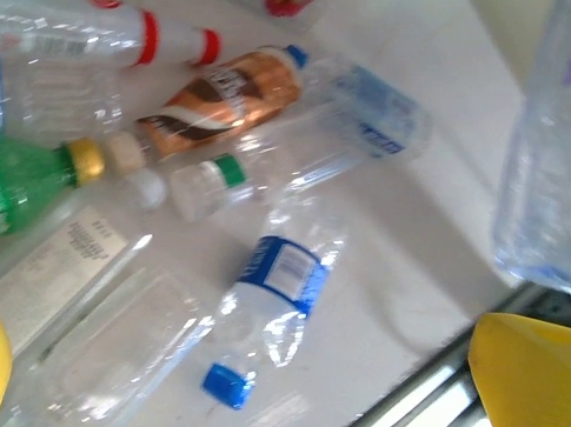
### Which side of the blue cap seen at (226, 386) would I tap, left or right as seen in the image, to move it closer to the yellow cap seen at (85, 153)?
right

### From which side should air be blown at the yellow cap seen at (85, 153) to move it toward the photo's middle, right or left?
left

